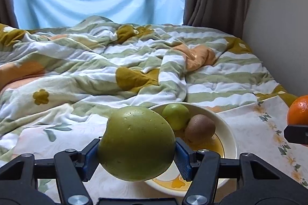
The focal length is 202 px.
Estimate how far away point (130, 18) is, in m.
1.406
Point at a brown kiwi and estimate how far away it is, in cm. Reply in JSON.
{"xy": [199, 128], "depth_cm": 33.1}
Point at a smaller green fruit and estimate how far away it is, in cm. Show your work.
Position in the image: (176, 116)
Opposite edges: (168, 104), (186, 126)
Span in pixels = √((186 - 168)² + (126 - 104)²) = 28 px
Physical span ≈ 5.0 cm
Distance from the camera = focal length · physical span / span in pixels = 202 · 5.0 / 28 = 36.1 cm
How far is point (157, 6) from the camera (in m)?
1.379
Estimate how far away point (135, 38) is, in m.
1.055
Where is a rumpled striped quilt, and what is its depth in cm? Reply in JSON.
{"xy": [84, 71], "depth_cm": 78.9}
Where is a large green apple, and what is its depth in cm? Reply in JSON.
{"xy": [136, 143], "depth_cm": 11.5}
